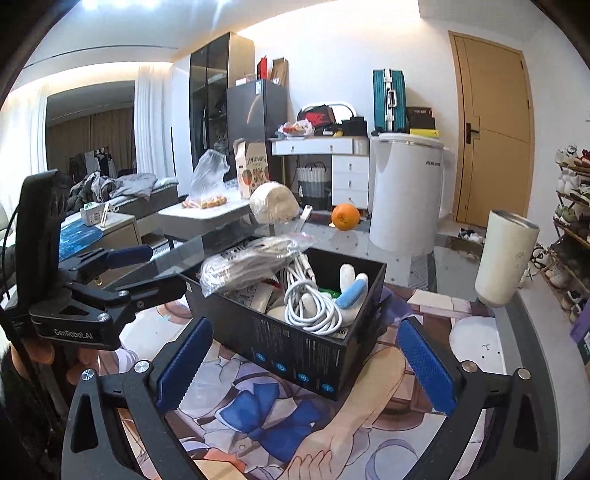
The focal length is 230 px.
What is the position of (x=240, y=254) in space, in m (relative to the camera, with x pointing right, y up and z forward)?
(-0.057, 0.001, 0.191)

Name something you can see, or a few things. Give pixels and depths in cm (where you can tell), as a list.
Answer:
- box (291, 350): 15.2 cm
- cup (505, 258)

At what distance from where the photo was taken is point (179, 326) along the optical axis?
0.23 metres

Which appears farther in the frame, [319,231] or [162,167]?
[162,167]

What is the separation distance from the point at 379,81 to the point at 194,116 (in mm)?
2367

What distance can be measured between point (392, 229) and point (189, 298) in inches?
13.99

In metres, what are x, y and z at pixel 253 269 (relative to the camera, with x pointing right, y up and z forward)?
(-0.046, -0.012, 0.194)

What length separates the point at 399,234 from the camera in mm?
397

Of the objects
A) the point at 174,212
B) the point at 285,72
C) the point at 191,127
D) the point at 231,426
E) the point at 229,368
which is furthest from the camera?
the point at 191,127

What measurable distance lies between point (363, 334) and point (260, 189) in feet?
1.58

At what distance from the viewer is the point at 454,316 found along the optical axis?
0.774 ft

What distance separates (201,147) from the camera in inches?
99.86

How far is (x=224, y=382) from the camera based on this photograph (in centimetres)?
17.2

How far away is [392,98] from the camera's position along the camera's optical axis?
1.44 metres

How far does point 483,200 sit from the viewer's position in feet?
5.79

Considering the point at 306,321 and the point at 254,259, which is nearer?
the point at 306,321

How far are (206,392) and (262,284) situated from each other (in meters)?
0.12

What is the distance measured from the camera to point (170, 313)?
0.25 meters
